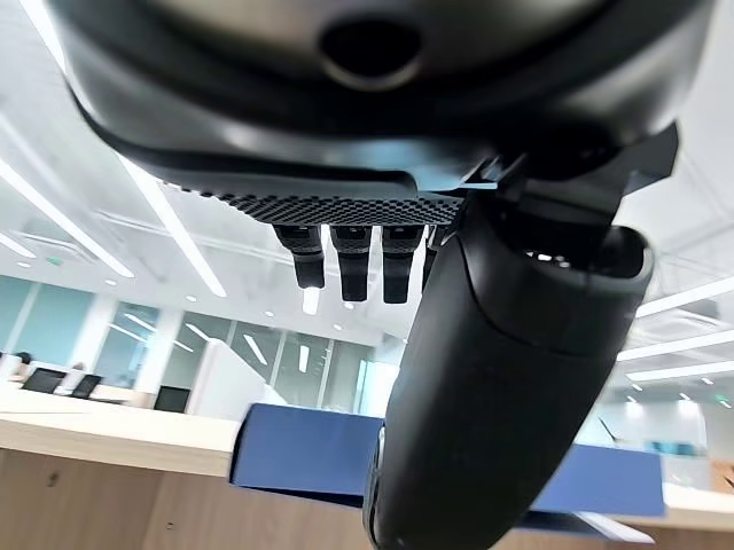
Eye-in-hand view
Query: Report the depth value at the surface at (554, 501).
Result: About 21 centimeters from the camera.
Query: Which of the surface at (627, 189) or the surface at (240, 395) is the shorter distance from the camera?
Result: The surface at (627, 189) is nearer.
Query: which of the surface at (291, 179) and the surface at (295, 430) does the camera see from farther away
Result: That's the surface at (295, 430).
